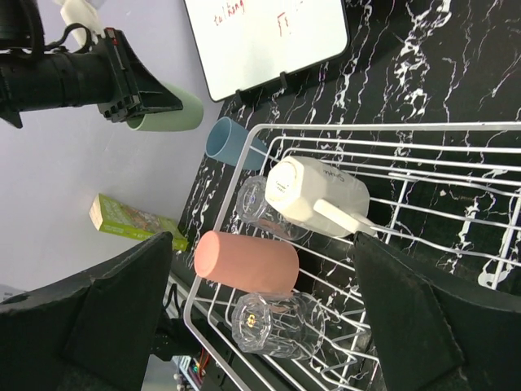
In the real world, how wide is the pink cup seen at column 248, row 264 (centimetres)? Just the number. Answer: 7.0
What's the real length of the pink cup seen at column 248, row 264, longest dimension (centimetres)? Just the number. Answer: 14.3
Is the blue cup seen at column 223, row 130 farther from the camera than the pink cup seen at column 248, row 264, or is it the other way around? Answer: blue cup
